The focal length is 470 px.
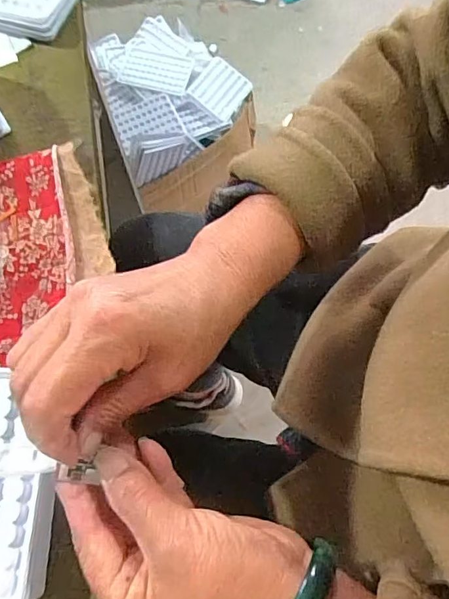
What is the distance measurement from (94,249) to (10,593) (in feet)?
0.714

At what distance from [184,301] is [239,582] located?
0.418 feet

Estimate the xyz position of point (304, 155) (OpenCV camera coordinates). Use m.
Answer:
(0.045, -0.080, 0.266)

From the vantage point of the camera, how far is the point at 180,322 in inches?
8.97

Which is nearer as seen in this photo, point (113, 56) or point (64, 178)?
point (64, 178)

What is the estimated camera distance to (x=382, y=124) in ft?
0.923

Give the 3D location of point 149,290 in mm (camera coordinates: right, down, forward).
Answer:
(-36, -4, 229)

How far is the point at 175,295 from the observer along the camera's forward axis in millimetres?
233

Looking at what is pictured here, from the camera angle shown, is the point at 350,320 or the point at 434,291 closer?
the point at 434,291

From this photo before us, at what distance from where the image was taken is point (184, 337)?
0.748ft

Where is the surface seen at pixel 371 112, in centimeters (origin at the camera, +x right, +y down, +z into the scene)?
(8.8, -11.1, 28.2)

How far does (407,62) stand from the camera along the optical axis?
27.3cm

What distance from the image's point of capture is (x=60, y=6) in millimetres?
453

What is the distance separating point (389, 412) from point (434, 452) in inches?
1.15

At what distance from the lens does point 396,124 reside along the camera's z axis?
0.916 ft

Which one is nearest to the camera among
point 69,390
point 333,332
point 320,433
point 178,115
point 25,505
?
point 69,390

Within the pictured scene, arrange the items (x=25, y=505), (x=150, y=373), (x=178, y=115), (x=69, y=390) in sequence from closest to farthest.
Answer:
(x=69, y=390), (x=150, y=373), (x=25, y=505), (x=178, y=115)

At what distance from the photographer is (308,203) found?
263 millimetres

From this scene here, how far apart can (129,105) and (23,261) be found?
2.071 feet

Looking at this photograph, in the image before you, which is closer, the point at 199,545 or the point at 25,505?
the point at 199,545

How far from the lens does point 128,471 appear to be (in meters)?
0.235

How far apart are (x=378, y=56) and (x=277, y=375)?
0.926ft

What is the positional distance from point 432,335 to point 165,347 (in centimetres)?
12.1
